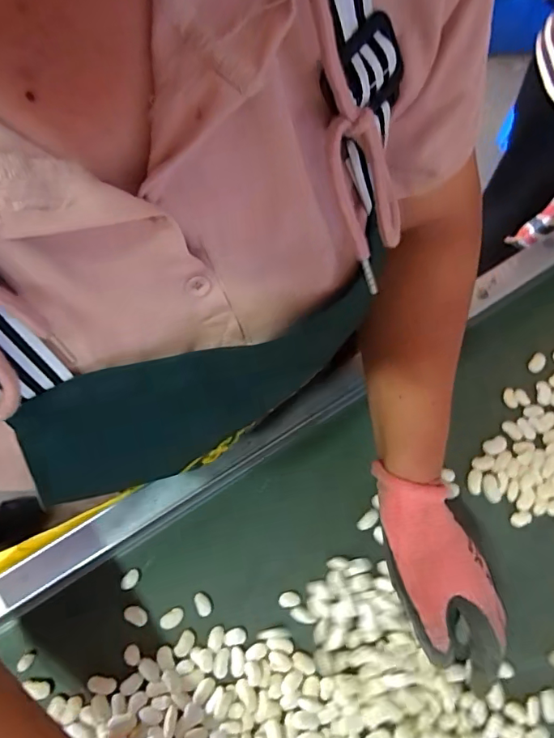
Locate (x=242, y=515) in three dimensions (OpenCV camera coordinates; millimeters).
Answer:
(-31, 134, 454)

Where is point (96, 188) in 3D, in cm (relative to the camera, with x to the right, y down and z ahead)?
(-6.2, -6.2, 17.2)

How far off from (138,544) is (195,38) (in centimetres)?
39.9

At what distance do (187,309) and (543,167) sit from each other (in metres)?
0.659

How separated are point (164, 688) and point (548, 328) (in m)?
0.508

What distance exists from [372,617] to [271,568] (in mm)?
94

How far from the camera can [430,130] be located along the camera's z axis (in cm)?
25.5

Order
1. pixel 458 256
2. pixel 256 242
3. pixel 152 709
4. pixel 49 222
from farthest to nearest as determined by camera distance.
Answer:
1. pixel 152 709
2. pixel 458 256
3. pixel 256 242
4. pixel 49 222

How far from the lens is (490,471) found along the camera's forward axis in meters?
0.473

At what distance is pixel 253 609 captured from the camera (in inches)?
16.95

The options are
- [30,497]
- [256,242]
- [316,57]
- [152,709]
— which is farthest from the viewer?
[30,497]

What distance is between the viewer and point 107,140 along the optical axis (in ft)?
0.587

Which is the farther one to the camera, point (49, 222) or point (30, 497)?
point (30, 497)

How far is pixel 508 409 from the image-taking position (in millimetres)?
499

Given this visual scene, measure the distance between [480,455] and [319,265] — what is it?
1.093 ft

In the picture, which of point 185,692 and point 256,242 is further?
point 185,692

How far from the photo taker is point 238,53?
159 mm

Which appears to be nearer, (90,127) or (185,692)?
(90,127)

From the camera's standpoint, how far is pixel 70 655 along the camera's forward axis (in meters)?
0.417

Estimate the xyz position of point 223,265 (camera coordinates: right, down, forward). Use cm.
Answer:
(-2.4, -4.6, 22.5)

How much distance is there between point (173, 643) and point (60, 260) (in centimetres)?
35.7

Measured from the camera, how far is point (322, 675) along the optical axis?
415 mm

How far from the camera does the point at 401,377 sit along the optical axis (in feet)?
1.195
